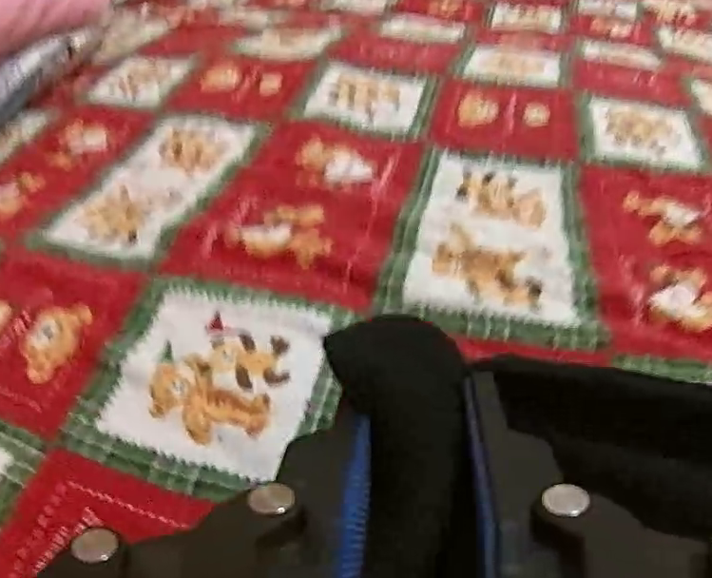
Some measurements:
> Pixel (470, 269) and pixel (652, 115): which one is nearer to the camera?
Pixel (470, 269).
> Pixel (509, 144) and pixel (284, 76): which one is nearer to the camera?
Pixel (509, 144).
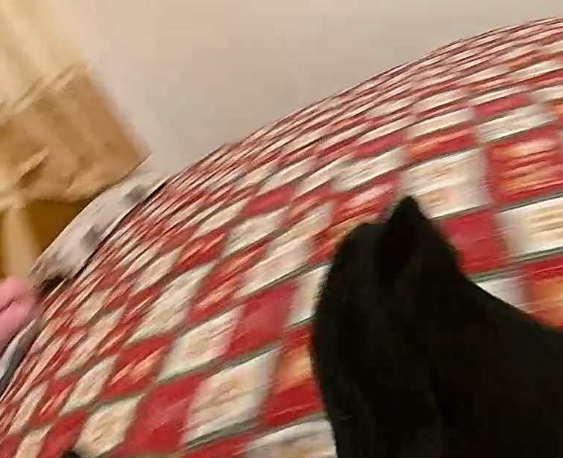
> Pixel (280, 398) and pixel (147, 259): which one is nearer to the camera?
Pixel (280, 398).
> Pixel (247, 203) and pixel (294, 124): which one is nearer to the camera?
Pixel (247, 203).
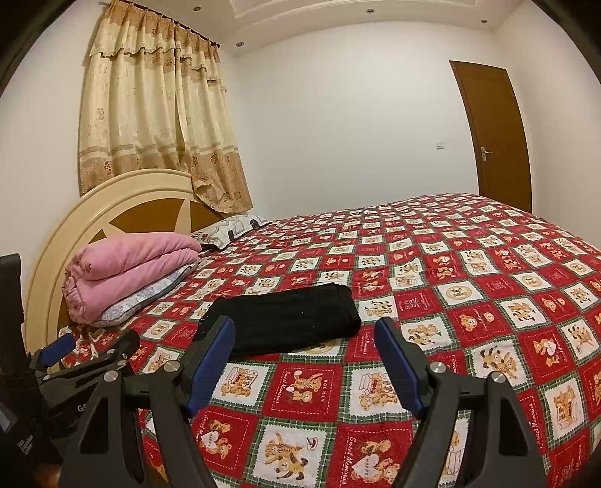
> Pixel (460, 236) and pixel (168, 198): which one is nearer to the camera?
Pixel (460, 236).
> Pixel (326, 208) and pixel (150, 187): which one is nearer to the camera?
Pixel (150, 187).
